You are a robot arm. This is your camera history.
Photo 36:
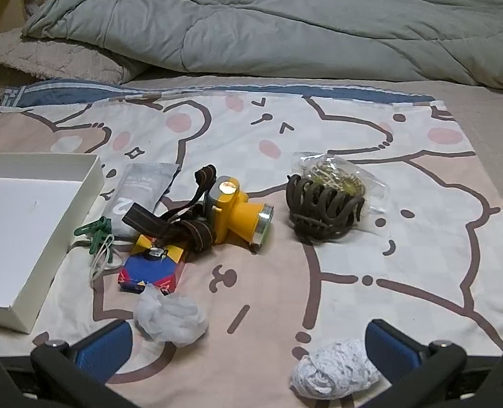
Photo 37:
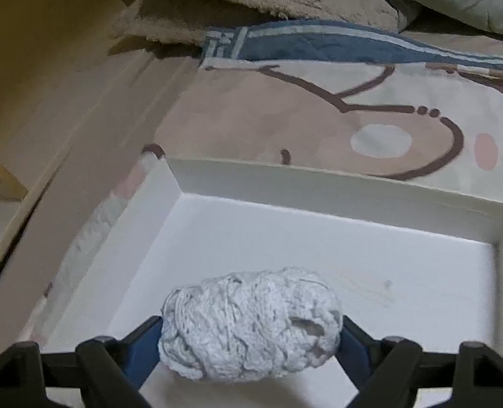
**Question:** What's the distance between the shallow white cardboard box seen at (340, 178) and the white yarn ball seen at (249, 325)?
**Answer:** 18.5 centimeters

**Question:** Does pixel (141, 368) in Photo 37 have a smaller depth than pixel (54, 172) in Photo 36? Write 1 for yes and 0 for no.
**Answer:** 1

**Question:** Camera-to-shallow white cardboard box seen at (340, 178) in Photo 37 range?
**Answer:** 27.9 centimeters

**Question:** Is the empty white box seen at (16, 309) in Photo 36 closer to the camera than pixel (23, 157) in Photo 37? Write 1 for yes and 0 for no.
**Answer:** 1

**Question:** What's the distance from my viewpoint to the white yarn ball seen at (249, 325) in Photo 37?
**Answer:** 11.9 centimeters

